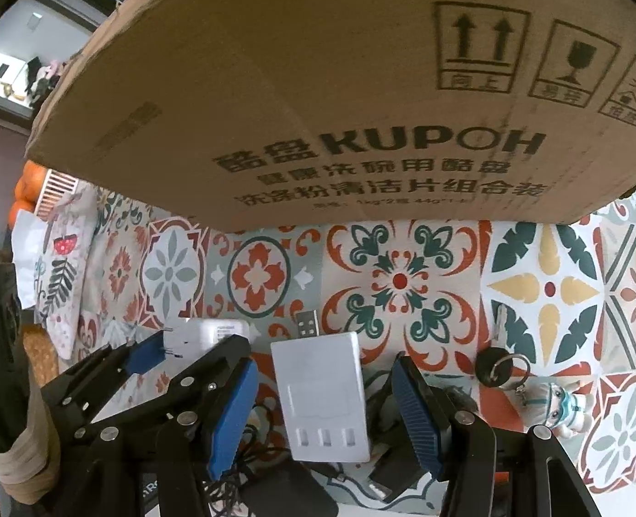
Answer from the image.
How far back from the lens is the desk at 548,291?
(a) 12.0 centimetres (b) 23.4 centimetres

a

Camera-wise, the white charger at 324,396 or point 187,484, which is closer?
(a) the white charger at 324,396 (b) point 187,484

b

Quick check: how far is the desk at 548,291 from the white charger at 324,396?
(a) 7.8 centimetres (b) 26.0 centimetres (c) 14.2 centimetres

c

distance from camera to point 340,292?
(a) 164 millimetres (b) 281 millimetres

a

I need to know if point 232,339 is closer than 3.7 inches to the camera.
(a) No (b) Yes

a

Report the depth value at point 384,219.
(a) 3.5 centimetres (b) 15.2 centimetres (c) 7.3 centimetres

b

